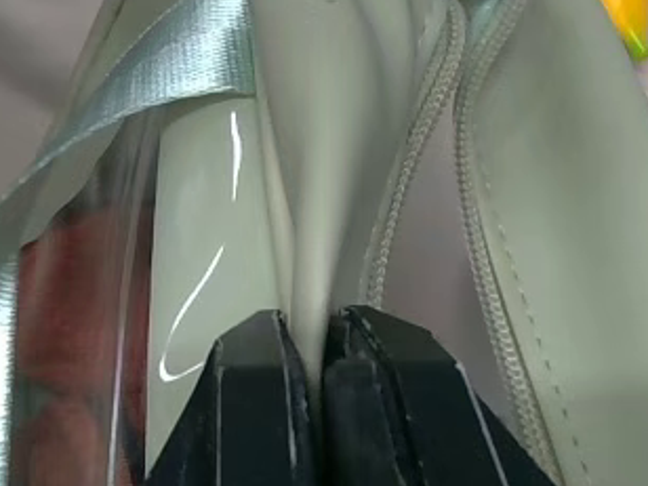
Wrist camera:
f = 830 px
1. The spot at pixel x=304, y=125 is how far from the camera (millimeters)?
105mm
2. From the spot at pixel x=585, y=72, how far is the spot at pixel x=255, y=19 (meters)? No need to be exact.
0.05m
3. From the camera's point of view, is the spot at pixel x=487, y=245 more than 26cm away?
no
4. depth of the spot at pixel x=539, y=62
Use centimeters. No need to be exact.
13cm
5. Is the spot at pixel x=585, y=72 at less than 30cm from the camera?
yes
